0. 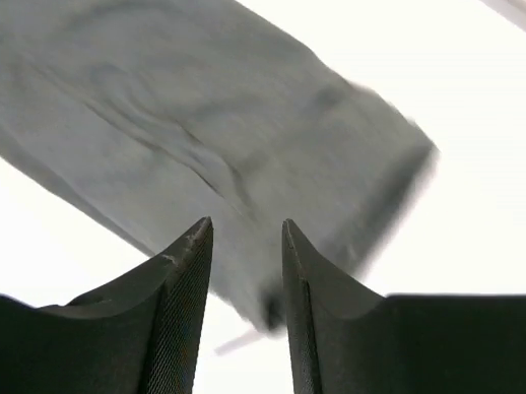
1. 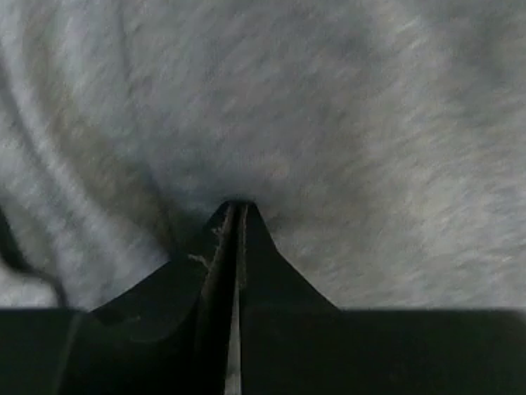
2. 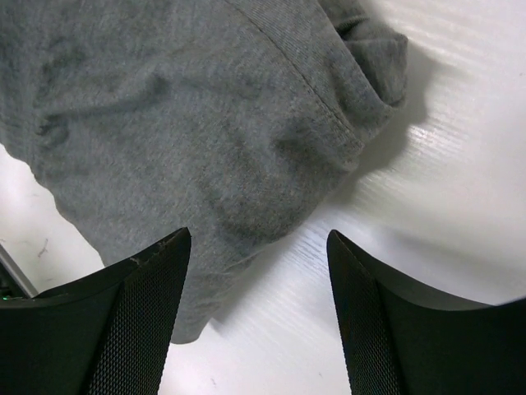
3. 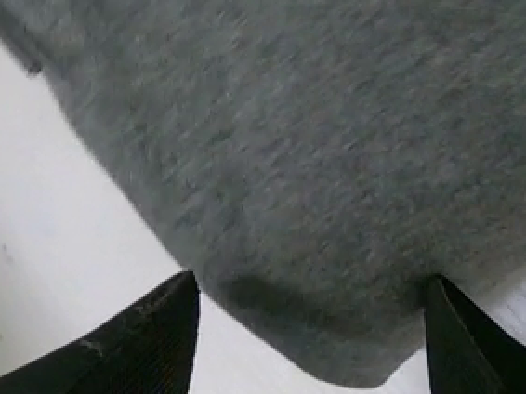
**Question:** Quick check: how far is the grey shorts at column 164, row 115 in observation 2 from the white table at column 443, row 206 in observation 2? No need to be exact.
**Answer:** approximately 150 mm

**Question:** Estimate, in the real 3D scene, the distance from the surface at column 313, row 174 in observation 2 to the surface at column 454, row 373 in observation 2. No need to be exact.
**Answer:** approximately 107 mm

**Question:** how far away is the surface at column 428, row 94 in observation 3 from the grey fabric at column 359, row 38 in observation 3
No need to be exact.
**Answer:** approximately 17 mm

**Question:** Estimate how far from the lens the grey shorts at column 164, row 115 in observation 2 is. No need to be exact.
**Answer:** approximately 172 mm

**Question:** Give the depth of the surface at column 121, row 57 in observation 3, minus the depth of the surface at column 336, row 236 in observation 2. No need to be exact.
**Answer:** 31 mm

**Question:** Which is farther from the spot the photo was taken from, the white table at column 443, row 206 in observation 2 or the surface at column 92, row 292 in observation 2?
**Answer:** the white table at column 443, row 206 in observation 2

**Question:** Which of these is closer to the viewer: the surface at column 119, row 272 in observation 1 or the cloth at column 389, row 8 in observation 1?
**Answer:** the cloth at column 389, row 8 in observation 1

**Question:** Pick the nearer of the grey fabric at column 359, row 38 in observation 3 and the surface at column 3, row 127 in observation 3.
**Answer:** the grey fabric at column 359, row 38 in observation 3

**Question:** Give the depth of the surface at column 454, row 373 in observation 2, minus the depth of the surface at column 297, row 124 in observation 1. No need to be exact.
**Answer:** -88 mm

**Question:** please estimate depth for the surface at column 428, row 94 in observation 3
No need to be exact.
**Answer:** approximately 133 mm

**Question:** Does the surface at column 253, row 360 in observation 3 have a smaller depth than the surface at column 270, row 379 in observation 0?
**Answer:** yep

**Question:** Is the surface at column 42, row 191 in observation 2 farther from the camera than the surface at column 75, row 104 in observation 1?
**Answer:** yep

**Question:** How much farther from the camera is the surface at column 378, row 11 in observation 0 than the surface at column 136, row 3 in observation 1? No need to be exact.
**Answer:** 238 mm

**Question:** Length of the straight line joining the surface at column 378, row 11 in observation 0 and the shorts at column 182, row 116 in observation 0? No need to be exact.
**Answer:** approximately 210 mm

